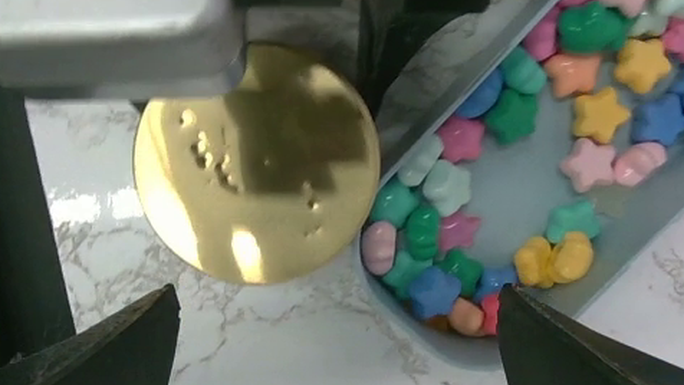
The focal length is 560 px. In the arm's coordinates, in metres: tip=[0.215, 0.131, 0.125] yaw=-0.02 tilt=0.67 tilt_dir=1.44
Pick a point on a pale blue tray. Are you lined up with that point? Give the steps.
Pale blue tray: at (519, 181)
Going straight down, the gripper lands at: (325, 264)
Error right in the image ~ 0.094 m
Error up in the image ~ 0.021 m
Image right, in the arm's axes = (cos(yaw), sin(yaw)) = (cos(-0.02), sin(-0.02)) = (1.000, -0.020)
Image up, in the arm's axes = (-sin(yaw), cos(yaw)) = (0.020, 1.000)
Move = error right * image right + error up * image up = 0.094 * (1.000, -0.020) + 0.021 * (0.020, 1.000) = (0.094, 0.019) m
New position = tip + move = (0.215, 0.131) + (0.094, 0.019) = (0.309, 0.150) m
Length of the move = sqrt(0.094**2 + 0.019**2) = 0.096 m
Lined up (within 0.02 m)? 0.096 >= 0.02, so no
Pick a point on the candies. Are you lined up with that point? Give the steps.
Candies: at (601, 112)
Going straight down, the gripper lands at: (325, 264)
Error right in the image ~ 0.121 m
Error up in the image ~ 0.051 m
Image right, in the arm's axes = (cos(yaw), sin(yaw)) = (cos(-0.02), sin(-0.02)) = (1.000, -0.020)
Image up, in the arm's axes = (-sin(yaw), cos(yaw)) = (0.020, 1.000)
Move = error right * image right + error up * image up = 0.121 * (1.000, -0.020) + 0.051 * (0.020, 1.000) = (0.122, 0.049) m
New position = tip + move = (0.215, 0.131) + (0.122, 0.049) = (0.337, 0.180) m
Length of the move = sqrt(0.122**2 + 0.049**2) = 0.131 m
Lined up (within 0.02 m)? 0.131 >= 0.02, so no
